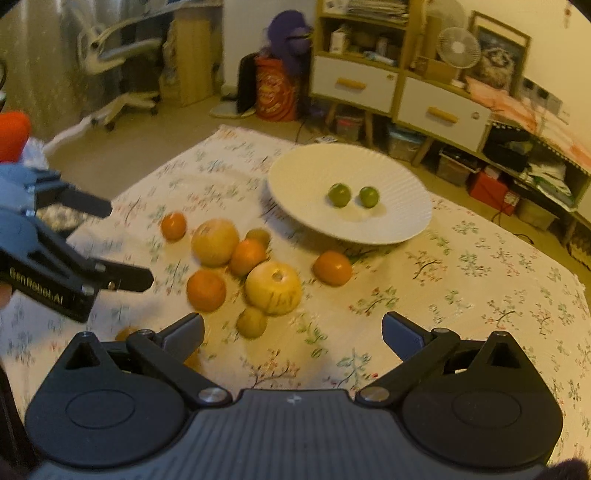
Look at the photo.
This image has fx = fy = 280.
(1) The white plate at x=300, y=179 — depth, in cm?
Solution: That's 36.6 centimeters.
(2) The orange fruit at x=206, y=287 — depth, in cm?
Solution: That's 23.6 centimeters.
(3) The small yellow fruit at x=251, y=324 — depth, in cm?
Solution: That's 22.5 centimeters.
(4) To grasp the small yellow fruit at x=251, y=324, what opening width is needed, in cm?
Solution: Maybe 2.5 centimeters.
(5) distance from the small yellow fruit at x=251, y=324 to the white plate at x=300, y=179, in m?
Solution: About 0.218 meters, straight-line.
